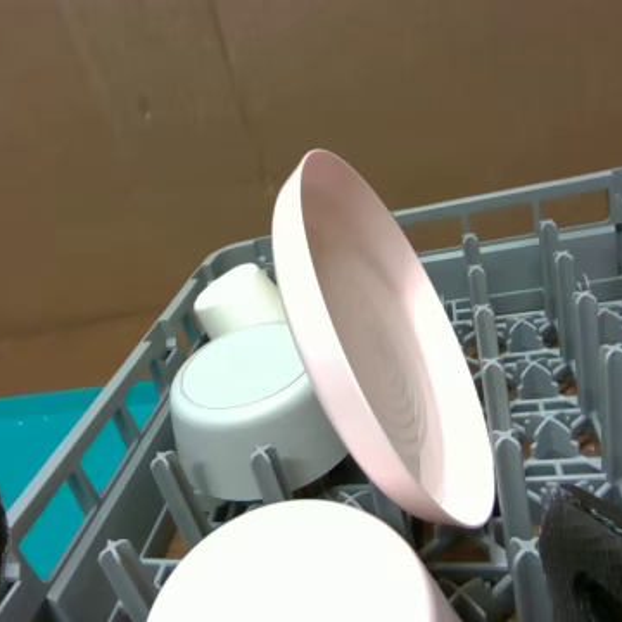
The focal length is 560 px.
Q1. How far must the jaws travel forward to reach the level of the pink bowl at pixel (382, 355)? Roughly is fine. Tell me briefly.
A1. 0.18 metres.

Q2. Looking at the gripper, is the pink bowl at pixel (382, 355) off to its left or its right? Tell me briefly.
A2. Hmm, right.

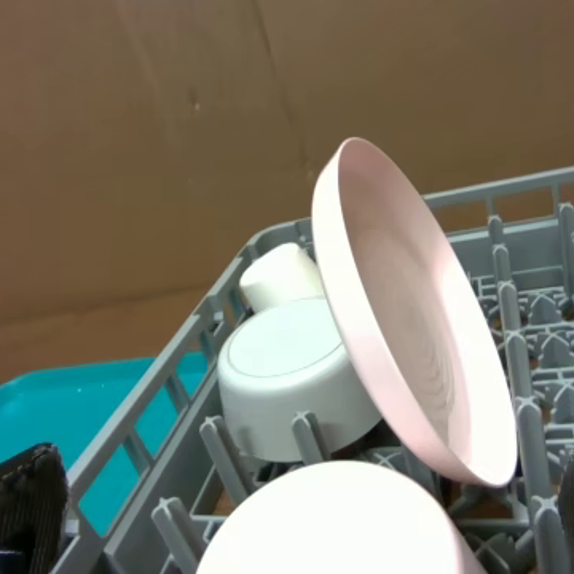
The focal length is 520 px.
Q3. How far must the jaws travel forward to reach the level of the pink bowl at pixel (408, 319)? Roughly is fine. Tell me briefly.
A3. 0.19 metres.

Q4. Looking at the gripper, is the pink bowl at pixel (408, 319) off to its left or its right? Tell me briefly.
A4. Hmm, right.

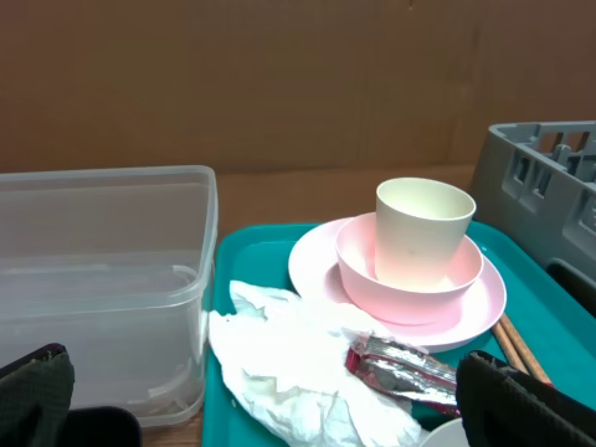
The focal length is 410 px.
Q5. How far must the jaws travel forward to reach the level of the napkin at pixel (281, 343)? Roughly is fine. Tell me briefly.
A5. 0.15 metres.

Q6. Looking at the gripper, is the pink bowl at pixel (399, 306) off to its left or its right? Tell me briefly.
A6. Hmm, right.

